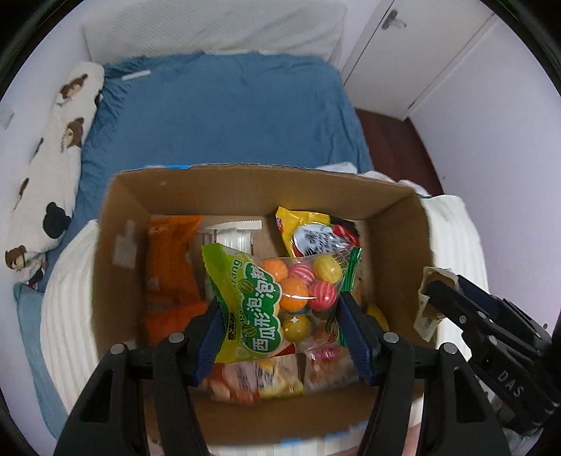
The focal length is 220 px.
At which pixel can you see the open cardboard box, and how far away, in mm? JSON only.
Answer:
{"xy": [116, 253], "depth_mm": 167}

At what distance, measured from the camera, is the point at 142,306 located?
0.692 ft

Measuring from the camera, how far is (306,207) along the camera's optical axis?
0.256 meters

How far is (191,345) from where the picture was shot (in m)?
0.073

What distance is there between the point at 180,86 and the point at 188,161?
45.2cm

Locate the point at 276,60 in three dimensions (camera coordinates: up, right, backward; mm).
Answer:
(963, -30, -863)

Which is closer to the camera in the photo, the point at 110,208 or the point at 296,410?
the point at 110,208

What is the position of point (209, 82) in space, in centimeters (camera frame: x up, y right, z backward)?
(70.7, -32.8, -74.4)

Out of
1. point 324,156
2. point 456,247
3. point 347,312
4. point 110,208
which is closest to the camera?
point 347,312

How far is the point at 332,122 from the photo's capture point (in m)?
0.785

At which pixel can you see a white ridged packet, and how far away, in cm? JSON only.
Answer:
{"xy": [235, 235], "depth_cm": 23.5}

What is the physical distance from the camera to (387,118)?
1642 millimetres

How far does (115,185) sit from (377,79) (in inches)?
73.38

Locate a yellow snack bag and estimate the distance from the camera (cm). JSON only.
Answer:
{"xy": [309, 235], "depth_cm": 24.5}

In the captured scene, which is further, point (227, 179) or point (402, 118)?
point (402, 118)

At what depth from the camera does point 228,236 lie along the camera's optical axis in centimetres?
23.1

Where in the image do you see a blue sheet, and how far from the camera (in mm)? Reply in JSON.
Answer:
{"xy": [224, 119], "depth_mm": 718}

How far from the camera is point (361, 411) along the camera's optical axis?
0.158 m

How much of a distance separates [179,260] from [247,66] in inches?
42.21

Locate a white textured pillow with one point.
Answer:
[217,27]

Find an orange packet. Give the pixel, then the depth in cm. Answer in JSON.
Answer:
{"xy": [172, 276], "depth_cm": 20.9}

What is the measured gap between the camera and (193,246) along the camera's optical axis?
24.0cm

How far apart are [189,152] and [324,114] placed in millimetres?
567
